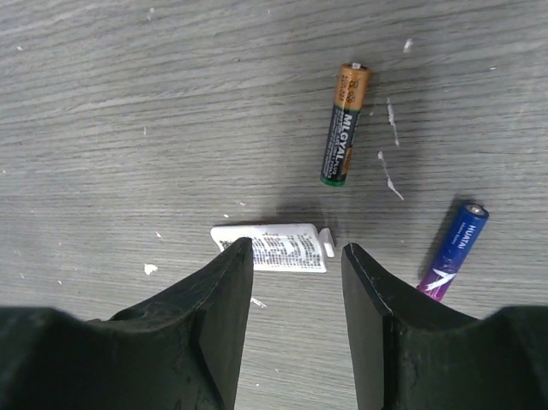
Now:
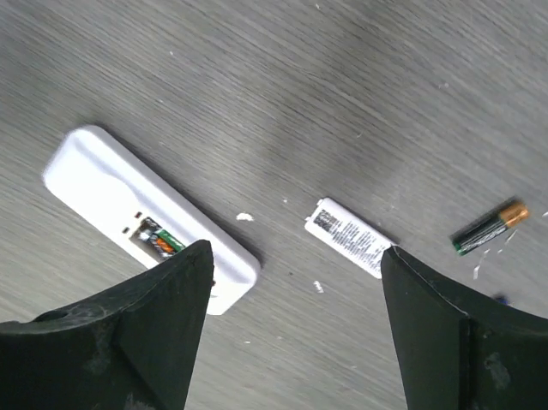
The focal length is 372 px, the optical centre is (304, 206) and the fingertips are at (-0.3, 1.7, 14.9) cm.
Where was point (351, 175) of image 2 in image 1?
[176, 174]
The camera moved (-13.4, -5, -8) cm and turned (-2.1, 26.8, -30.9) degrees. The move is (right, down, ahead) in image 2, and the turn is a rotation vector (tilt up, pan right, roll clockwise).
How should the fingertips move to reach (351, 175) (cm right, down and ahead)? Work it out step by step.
Match in image 1: (176, 174)
Lens distortion: small
With the camera's turn undone = (176, 174) rotated by (2.1, -26.8, 30.9) degrees = (-11, 10)
Shift in x = -11 - 351 = -362 px
Pixels from centre = -11 - 304 = -315 px
Depth = (focal length × move right - pixels from centre × move ahead) / shift = (372 × (-13.4) - (-315) × (-8)) / (-362) = (-4984.8 - 2520) / (-362) = -7504.8 / (-362) = 20.7 cm
Right of the camera = (x - centre x) × depth / focal length = (351 - 304) × 20.7 / 372 = 2.6 cm
Down from the camera = (y - centre y) × depth / focal length = (175 - 206) × 20.7 / 372 = -1.7 cm
Offset = (right, down, depth) - fingertips = (2.6, -1.7, 20.7) - (-0.3, 1.7, 14.9) = (2.9, -3.4, 5.8) cm
If I closed now, would that point be between the fingertips? no
